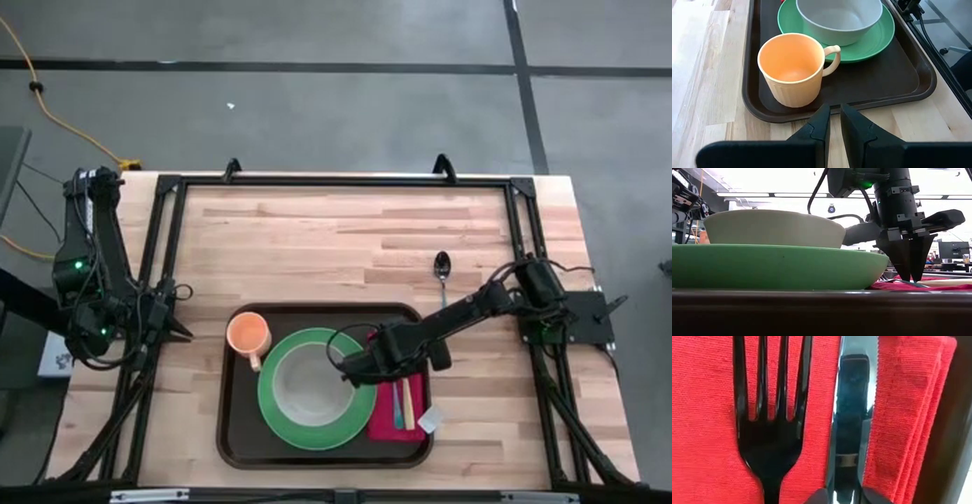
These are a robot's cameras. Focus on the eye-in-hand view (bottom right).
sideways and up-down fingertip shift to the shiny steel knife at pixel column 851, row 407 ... right 0.003 meters, up 0.038 meters
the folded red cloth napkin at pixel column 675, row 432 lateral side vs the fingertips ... left
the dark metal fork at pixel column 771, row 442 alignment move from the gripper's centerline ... left 0.030 meters, up 0.025 meters
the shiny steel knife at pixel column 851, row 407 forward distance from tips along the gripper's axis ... 0.006 meters
